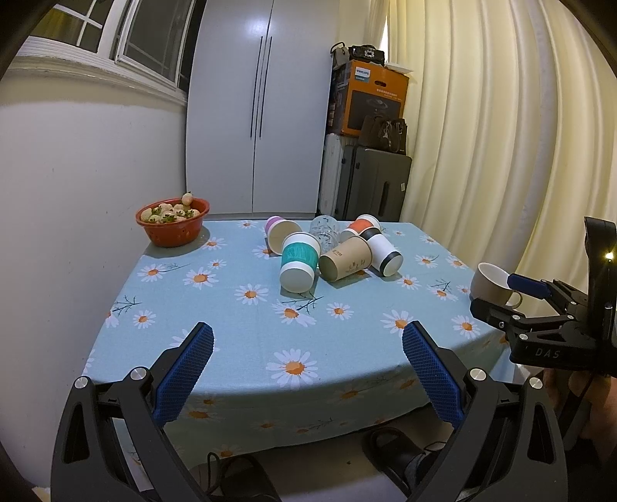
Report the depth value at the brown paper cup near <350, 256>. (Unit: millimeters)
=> 421 mm from the camera.
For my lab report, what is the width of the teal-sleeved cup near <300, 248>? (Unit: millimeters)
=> Best guess: 59 mm.
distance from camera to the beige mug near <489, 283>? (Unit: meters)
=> Approximately 0.358 m.
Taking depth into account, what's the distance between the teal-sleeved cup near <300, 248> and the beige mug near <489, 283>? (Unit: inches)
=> Around 14.3 in.
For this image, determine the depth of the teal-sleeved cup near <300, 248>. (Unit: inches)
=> Its depth is about 15.8 in.
